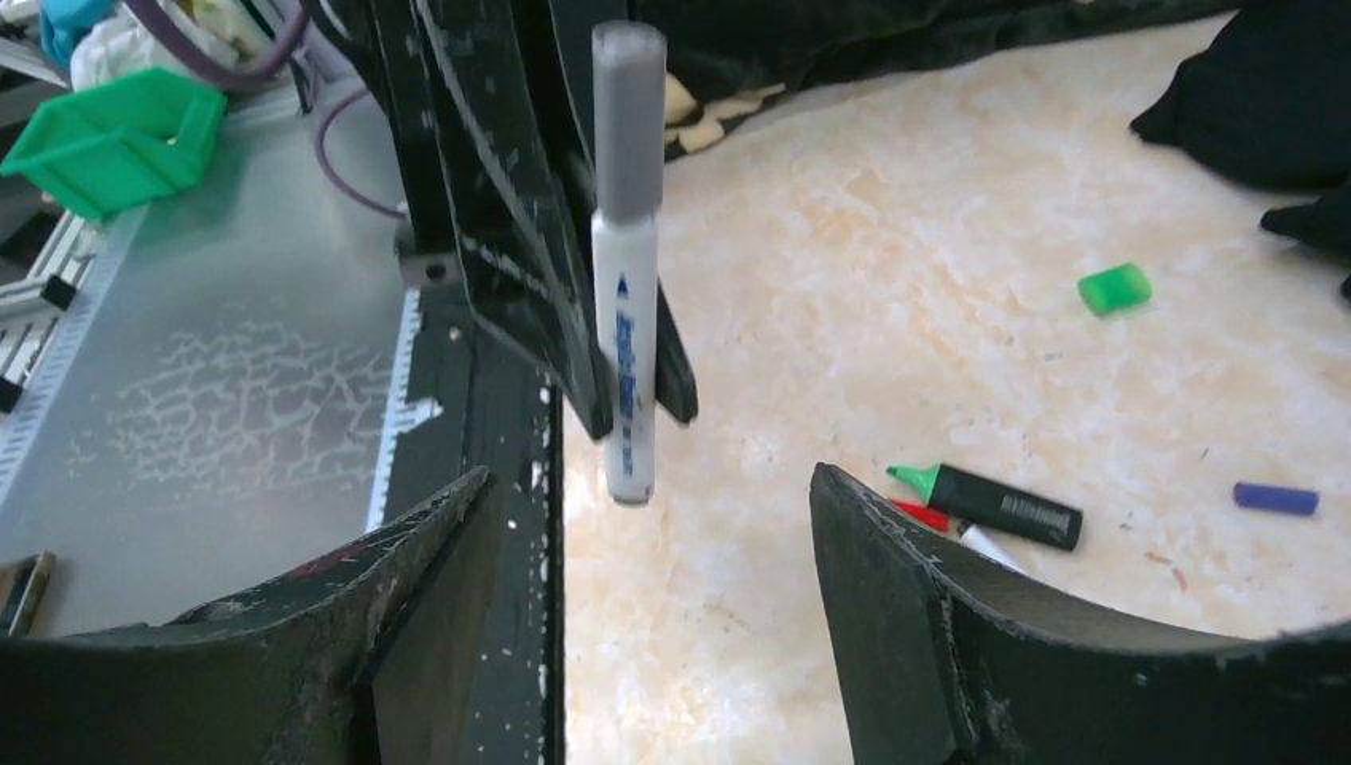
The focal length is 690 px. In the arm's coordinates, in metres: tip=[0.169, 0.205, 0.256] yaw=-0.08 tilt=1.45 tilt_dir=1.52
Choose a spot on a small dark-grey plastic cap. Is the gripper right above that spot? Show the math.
Small dark-grey plastic cap: pixel (626, 43)
Where the gripper would land: (764, 688)
Gap right in the image ≈ 0.011 m (measured parallel to the ground, though from here the point appears left of the landing spot)
Gap up in the image ≈ 0.039 m
Image right, in the arm's axes = (cos(yaw), sin(yaw)) = (cos(-0.08), sin(-0.08)) = (0.997, -0.080)
Image up, in the arm's axes = (-sin(yaw), cos(yaw)) = (0.080, 0.997)
Move = gap right × image right + gap up × image up = 0.011 × (0.997, -0.080) + 0.039 × (0.080, 0.997) = (0.014, 0.038) m
Goal = tip + move = (0.169, 0.205) + (0.014, 0.038) = (0.183, 0.243) m
Distance to move = √(0.014² + 0.038²) = 0.040 m
Lined up (within 0.02 m)? 0.040 ≥ 0.02, so no
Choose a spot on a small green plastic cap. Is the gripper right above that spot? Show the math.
Small green plastic cap: pixel (1114, 290)
Where the gripper would land: (764, 688)
Gap right in the image ≈ 0.228 m
Gap up in the image ≈ 0.210 m
Image right, in the arm's axes = (cos(yaw), sin(yaw)) = (cos(-0.08), sin(-0.08)) = (0.997, -0.080)
Image up, in the arm's axes = (-sin(yaw), cos(yaw)) = (0.080, 0.997)
Move = gap right × image right + gap up × image up = 0.228 × (0.997, -0.080) + 0.210 × (0.080, 0.997) = (0.244, 0.191) m
Goal = tip + move = (0.169, 0.205) + (0.244, 0.191) = (0.413, 0.396) m
Distance to move = √(0.244² + 0.191²) = 0.310 m
Lined up (within 0.02 m)? 0.310 ≥ 0.02, so no
